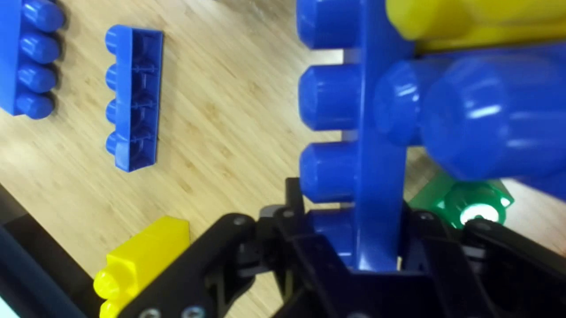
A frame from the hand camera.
Q: Work out how far the long blue brick at (x=381, y=177) is from the camera's viewpoint.
(A) 19.9 centimeters
(B) 11.8 centimeters
A: B
Q: What depth does the camera see point (x=173, y=130) at?
(A) 14.0 centimeters
(B) 30.5 centimeters
A: B
Q: How much farther from the camera is point (x=291, y=184) than point (x=442, y=304)?
(A) 8.1 centimeters
(B) 14.0 centimeters
A: A
Q: How far off is point (x=54, y=17) from whoever took this picture?
(A) 18.6 centimeters
(B) 76.0 centimeters
(C) 47.5 centimeters
(D) 29.7 centimeters
A: D
Q: Out of point (x=69, y=165) and point (x=297, y=231), which one is the farther away?
(A) point (x=297, y=231)
(B) point (x=69, y=165)
A: B
Q: Along the viewing direction, how far away is point (x=389, y=224)?
(A) 23.6 centimeters
(B) 12.6 centimeters
A: B
